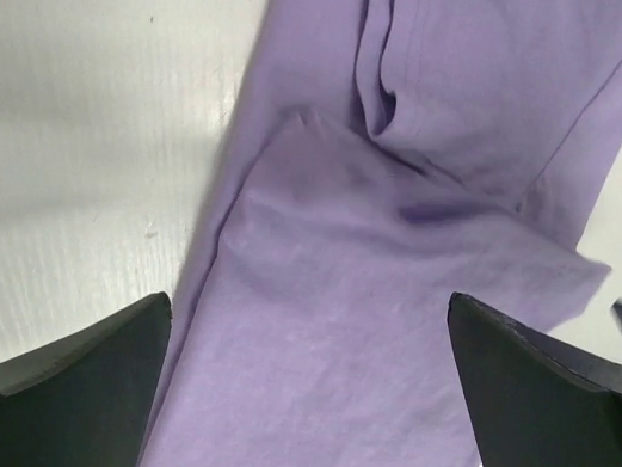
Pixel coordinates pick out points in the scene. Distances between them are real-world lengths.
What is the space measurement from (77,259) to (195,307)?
5.2 centimetres

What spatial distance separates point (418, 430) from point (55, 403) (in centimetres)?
26.1

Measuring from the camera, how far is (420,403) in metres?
0.290

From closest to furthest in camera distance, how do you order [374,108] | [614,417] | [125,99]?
[614,417], [125,99], [374,108]

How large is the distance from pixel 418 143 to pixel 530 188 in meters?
0.084

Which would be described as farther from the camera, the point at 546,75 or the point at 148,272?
the point at 546,75

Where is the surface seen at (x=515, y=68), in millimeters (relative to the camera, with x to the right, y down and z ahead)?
(100, -81, 236)

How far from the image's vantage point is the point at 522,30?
231 millimetres

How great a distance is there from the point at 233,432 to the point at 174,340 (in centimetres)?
6.5

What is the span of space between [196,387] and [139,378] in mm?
106

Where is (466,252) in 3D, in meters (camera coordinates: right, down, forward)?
(0.085, 0.011, 0.263)

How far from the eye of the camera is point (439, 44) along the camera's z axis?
0.708ft

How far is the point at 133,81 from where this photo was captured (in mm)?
173

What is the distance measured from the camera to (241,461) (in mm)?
249

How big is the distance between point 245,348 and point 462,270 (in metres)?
0.128

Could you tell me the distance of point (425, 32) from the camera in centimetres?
21.1

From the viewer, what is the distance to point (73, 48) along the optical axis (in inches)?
6.40

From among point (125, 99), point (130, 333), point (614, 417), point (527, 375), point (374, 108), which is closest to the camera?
point (614, 417)

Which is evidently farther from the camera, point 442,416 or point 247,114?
point 442,416

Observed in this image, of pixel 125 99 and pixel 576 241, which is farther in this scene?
pixel 576 241

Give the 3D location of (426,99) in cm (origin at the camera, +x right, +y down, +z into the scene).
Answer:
(5.3, -6.2, 22.1)

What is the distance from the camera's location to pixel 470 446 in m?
0.330

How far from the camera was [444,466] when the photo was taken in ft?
1.068
